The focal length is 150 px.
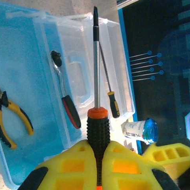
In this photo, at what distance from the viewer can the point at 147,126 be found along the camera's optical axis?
0.56 metres

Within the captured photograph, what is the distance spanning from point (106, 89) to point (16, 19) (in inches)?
8.36

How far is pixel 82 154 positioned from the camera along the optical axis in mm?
73

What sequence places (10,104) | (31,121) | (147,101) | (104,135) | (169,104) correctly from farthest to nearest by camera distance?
(147,101)
(169,104)
(31,121)
(10,104)
(104,135)

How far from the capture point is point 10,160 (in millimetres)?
272

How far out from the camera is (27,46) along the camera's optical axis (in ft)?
1.04

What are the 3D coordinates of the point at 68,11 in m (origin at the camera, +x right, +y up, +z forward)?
(-0.072, 0.233, 0.424)

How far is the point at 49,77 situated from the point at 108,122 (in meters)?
0.21

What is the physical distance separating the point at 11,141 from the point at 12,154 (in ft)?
0.09

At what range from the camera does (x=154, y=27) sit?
642 millimetres

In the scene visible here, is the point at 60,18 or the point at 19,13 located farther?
the point at 60,18

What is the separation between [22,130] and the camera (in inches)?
11.64

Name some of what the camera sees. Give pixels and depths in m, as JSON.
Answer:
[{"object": "black handle", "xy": [98, 131], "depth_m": 0.081}]

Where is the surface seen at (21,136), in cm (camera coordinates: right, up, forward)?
(-13.9, -7.9, 29.3)

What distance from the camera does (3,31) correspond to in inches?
11.11

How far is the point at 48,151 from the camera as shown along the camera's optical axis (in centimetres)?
31.1

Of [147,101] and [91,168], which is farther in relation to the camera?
[147,101]

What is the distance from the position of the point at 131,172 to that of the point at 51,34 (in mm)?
277
